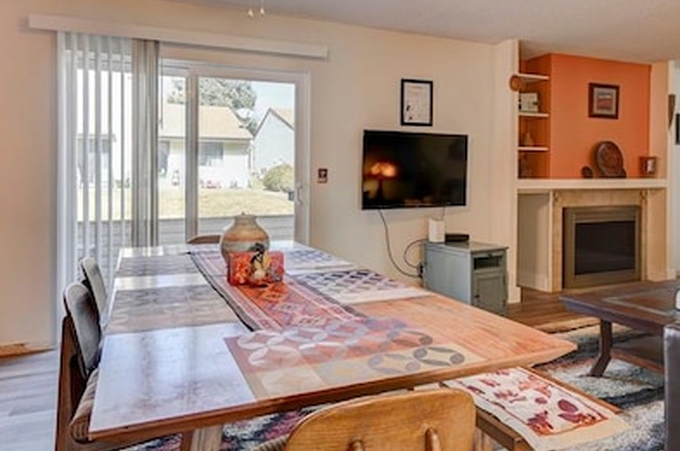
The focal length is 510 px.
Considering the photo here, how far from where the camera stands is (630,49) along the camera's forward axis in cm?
513

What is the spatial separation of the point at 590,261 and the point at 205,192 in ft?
13.5

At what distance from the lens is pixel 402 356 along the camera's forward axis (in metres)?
1.13

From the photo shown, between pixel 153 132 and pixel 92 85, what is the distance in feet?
1.58

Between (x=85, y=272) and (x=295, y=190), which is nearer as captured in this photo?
(x=85, y=272)

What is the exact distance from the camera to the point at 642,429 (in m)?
2.38

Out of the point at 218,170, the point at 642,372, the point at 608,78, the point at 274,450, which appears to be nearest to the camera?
the point at 274,450

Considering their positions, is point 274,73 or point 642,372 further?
point 274,73

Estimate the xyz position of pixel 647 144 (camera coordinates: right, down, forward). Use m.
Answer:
(3.31, -0.87, 5.87)

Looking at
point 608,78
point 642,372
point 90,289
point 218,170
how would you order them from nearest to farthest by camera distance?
point 90,289 → point 642,372 → point 218,170 → point 608,78

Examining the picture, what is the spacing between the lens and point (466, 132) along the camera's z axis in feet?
15.5

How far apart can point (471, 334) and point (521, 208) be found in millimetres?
4624

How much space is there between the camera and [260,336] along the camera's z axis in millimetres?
1242

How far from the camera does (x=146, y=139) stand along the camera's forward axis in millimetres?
3395

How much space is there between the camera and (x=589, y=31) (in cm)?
449

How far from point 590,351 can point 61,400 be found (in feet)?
10.4

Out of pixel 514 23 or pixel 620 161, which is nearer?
pixel 514 23

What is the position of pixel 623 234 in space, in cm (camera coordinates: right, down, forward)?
(303, 10, 578)

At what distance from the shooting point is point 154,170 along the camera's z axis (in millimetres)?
3448

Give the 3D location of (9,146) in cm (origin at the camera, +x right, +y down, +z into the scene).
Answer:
(-214, -51, 310)

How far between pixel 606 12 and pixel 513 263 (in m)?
2.17

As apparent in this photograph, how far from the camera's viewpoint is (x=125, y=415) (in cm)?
81

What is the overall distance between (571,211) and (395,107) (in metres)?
2.28
